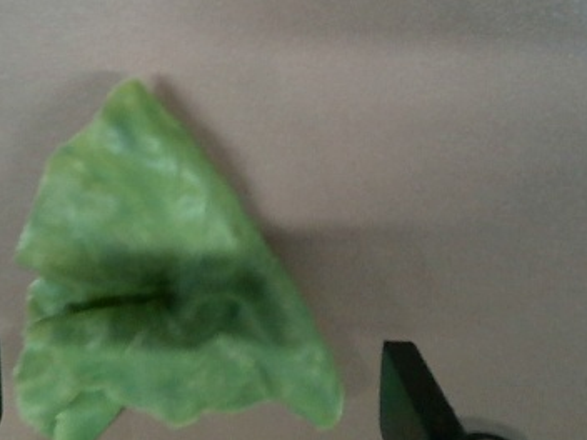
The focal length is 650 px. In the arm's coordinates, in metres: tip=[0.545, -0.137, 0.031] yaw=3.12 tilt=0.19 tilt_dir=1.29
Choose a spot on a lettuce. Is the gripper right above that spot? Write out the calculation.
Lettuce: pixel (160, 295)
Spot straight below the gripper: (198, 329)
Error right in the picture ≈ -0.011 m
Error up in the picture ≈ 0.009 m
Picture right, in the arm's axes = (cos(yaw), sin(yaw)) = (cos(3.12), sin(3.12)) = (-1.000, 0.022)
Picture up, in the arm's axes = (-sin(yaw), cos(yaw)) = (-0.022, -1.000)
Move = error right × picture right + error up × picture up = -0.011 × (-1.000, 0.022) + 0.009 × (-0.022, -1.000) = (0.011, -0.009) m
Goal = tip + move = (0.545, -0.137) + (0.011, -0.009) = (0.556, -0.146) m
Length of the move = √(0.011² + (-0.009)²) = 0.014 m
Lined up (within 0.02 m)? 0.014 < 0.02, so yes
